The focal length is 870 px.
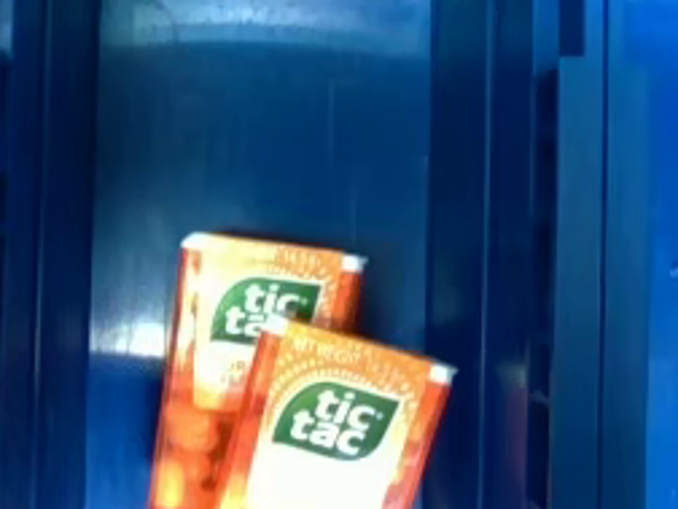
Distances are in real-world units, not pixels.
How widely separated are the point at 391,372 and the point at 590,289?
0.04 metres

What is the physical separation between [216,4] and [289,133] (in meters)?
0.04

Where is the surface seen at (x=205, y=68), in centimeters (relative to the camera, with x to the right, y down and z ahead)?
(-3.2, -4.4, 20.7)

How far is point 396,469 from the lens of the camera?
0.531 ft

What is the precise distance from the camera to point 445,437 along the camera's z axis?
0.619 feet

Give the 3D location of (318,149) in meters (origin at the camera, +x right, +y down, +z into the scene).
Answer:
(-0.005, -0.025, 0.210)

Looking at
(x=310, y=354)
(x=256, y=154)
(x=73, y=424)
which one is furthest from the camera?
(x=256, y=154)

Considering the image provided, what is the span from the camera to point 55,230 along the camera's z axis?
0.16 m

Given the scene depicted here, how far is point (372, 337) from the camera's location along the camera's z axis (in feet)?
0.69

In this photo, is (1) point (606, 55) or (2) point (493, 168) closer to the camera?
(1) point (606, 55)

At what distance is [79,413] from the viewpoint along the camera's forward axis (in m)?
0.19

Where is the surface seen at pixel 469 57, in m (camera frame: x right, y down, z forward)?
(0.027, -0.041, 0.184)

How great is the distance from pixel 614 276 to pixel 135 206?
0.12 m

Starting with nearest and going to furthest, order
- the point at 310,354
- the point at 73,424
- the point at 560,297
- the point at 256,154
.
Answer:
the point at 560,297 < the point at 310,354 < the point at 73,424 < the point at 256,154

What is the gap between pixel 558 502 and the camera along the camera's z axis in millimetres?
131

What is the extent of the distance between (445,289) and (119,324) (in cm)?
7.6

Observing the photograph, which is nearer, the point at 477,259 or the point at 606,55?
the point at 606,55

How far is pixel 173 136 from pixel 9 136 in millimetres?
76

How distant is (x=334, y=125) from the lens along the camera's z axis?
8.29 inches

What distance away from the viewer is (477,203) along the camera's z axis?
175mm

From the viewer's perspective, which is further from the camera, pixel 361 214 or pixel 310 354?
pixel 361 214

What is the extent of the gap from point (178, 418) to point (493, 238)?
0.07 meters

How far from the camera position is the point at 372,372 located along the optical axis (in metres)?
0.16
